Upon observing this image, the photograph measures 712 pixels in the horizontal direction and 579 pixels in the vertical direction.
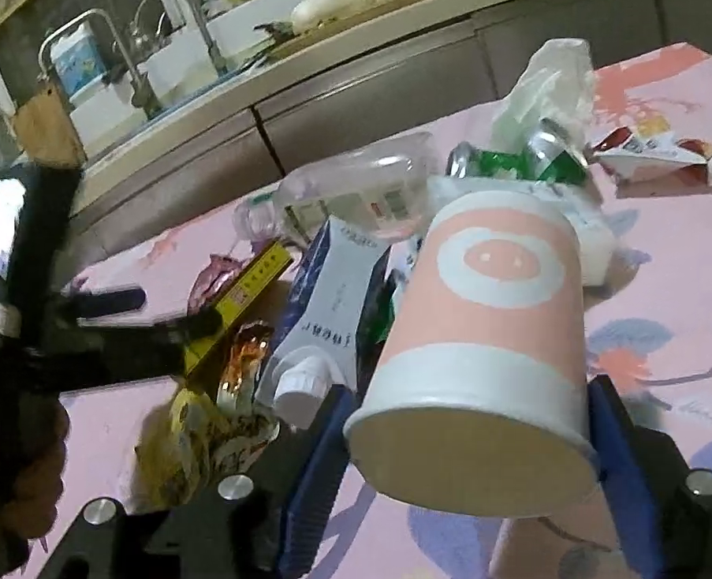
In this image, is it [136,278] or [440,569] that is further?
[136,278]

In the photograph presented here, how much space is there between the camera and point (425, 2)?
663 millimetres

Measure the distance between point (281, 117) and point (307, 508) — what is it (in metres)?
0.745

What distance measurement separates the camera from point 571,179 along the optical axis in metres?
0.275

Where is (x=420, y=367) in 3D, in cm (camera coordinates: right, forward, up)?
(1.3, 10.0, -1.6)

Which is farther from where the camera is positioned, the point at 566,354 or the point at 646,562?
the point at 566,354

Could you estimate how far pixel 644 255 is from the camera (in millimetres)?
236

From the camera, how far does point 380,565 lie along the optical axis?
18.9cm

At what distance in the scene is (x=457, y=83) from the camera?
74.2cm

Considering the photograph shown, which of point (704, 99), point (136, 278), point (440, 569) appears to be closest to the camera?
point (440, 569)

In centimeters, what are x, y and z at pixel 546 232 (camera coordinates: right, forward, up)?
(5.4, 12.9, 1.6)

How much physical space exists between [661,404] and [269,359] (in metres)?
0.182

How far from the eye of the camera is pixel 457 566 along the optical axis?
172 millimetres

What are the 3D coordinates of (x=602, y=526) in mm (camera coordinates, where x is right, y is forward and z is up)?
(90, 153, -94)

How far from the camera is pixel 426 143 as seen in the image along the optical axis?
340mm

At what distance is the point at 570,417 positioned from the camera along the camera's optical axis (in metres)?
0.090

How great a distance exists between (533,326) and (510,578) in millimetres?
120

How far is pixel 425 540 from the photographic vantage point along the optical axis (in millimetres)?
187

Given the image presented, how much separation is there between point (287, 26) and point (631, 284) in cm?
109.8

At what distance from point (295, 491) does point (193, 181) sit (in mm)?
784

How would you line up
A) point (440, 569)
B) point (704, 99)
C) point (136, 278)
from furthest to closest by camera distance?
1. point (136, 278)
2. point (704, 99)
3. point (440, 569)

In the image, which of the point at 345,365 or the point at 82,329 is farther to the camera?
the point at 345,365
